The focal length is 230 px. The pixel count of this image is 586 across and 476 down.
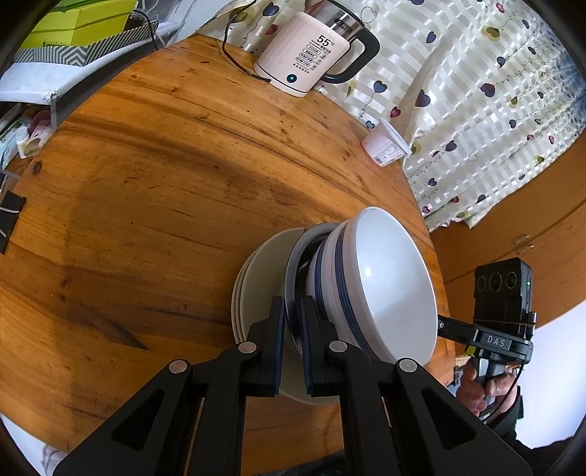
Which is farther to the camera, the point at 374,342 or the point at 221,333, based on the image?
the point at 221,333

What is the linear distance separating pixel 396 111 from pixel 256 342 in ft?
2.726

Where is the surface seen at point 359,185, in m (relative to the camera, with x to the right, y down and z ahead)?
(0.124, -0.110, 0.385)

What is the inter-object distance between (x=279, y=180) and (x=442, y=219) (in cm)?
107.2

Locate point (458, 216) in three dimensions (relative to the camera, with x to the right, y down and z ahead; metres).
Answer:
(0.855, -0.150, 0.912)

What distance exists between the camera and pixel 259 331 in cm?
9.2

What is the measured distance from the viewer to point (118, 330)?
0.348 feet

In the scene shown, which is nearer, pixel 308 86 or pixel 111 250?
pixel 111 250

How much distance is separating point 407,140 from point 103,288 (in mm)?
826

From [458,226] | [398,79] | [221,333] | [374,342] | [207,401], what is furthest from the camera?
[458,226]

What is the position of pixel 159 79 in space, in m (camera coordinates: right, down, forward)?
(-0.183, -0.231, 0.208)

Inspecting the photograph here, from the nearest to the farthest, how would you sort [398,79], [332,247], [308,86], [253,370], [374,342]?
[253,370], [374,342], [332,247], [308,86], [398,79]

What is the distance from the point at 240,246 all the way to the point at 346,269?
0.358 ft

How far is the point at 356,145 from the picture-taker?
49.0cm

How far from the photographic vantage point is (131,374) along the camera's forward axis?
99 mm

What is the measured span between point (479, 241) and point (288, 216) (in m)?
1.142

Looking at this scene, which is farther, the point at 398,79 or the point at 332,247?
the point at 398,79

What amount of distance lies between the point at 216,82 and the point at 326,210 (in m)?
0.269

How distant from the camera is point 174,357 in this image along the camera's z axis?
123mm

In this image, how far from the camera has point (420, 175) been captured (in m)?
0.910

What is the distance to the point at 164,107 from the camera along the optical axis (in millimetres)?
197

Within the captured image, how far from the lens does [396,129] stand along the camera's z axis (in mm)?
669

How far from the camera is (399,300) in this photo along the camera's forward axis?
0.160m
